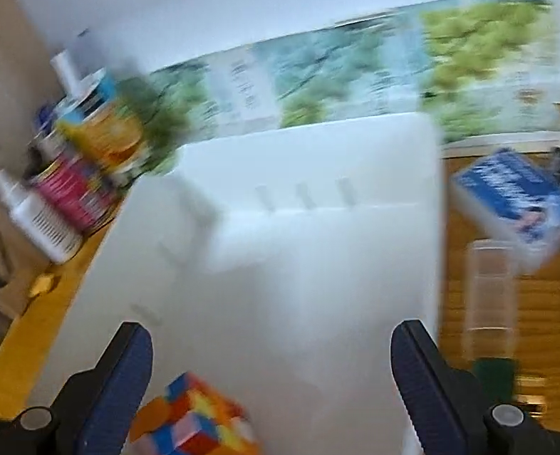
Input: Where along the depth axis is the spot at pixel [310, 75], counting from the camera? Tell me briefly.
Output: The spot at pixel [310, 75] sits 437 mm from the camera.
Input: From where the camera sits, does the spot at pixel [303, 379] lie nearer than the spot at pixel [261, 274]? Reply YES or NO.
Output: YES.
Input: So how far away from us is the spot at pixel [46, 313] in this picture? Answer in a sentence.
Output: The camera is separated from the spot at pixel [46, 313] by 437 mm.
Input: The spot at pixel [396, 7] is how far from the camera? Answer in a sentence.
Output: The camera sees the spot at pixel [396, 7] at a depth of 352 mm.
Input: From the camera, how far is the spot at pixel [204, 30]? Answer in a sentence.
Output: Judging by eye, the spot at pixel [204, 30] is 423 mm from the camera.
Input: the depth at the spot at pixel [382, 70]? Answer in a sentence.
Output: From the lens, the spot at pixel [382, 70] is about 409 mm away.
